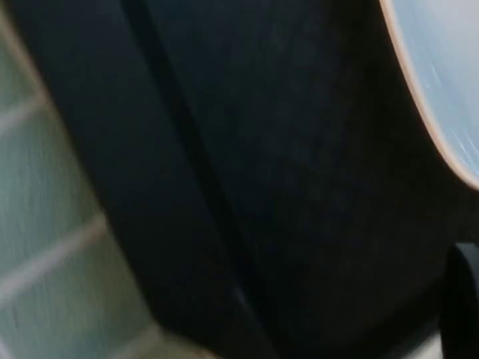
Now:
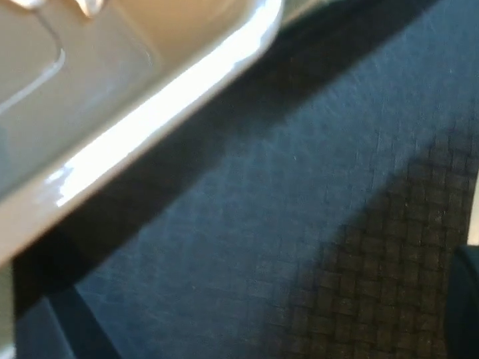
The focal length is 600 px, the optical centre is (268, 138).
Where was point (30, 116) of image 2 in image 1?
out of view
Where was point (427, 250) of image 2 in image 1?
out of view
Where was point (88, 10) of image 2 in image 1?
out of view
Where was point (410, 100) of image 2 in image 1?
out of view
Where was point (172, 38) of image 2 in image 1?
out of view
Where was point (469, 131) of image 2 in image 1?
out of view
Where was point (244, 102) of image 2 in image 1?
out of view
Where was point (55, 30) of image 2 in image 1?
out of view
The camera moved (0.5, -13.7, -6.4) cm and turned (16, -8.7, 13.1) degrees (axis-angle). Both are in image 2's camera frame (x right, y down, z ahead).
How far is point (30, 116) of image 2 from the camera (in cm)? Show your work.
Match in image 1: out of view, so can't triangulate
Depth ≈ 26.9 cm
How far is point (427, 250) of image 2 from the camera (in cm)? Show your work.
Match in image 1: out of view, so can't triangulate
Depth ≈ 29.9 cm
